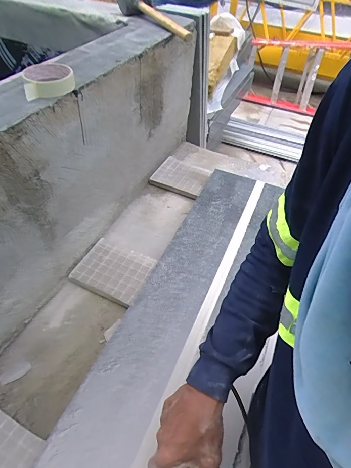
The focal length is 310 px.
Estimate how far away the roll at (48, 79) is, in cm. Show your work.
Edges: (23, 81), (75, 81)
Physical span: about 8.5 cm
Span in pixels = 75 - 23 = 52 px
Depth = focal length * physical span / span in pixels = 310 * 8.5 / 52 = 50.7 cm
